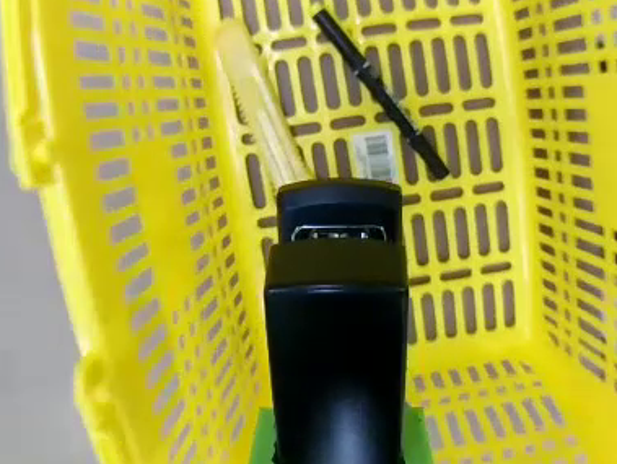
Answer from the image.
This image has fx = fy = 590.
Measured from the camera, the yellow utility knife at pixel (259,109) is 30.1 cm away.
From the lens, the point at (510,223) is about 32.2 cm away.
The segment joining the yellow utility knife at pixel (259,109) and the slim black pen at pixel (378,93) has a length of 6.2 cm.
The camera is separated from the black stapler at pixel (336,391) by 11.7 cm.
